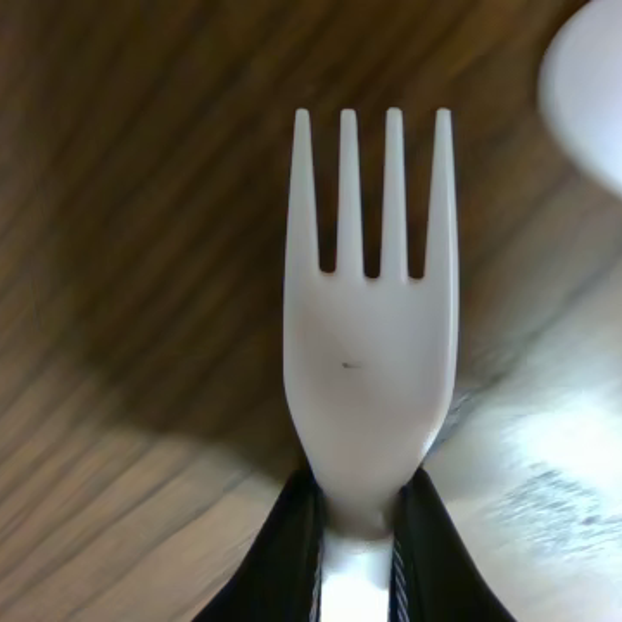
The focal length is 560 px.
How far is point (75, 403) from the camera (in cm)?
9.4
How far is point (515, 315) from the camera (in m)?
0.083
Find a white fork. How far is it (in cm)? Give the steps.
Location: (370, 327)
Opposite edges: (284, 364), (455, 364)
Size in the image = 455 − 284 = 171 px
True size ≈ 2.6 cm
Depth = focal length × true size / size in the image = 560 × 2.6 / 171 = 8.5 cm
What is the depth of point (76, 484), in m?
0.101
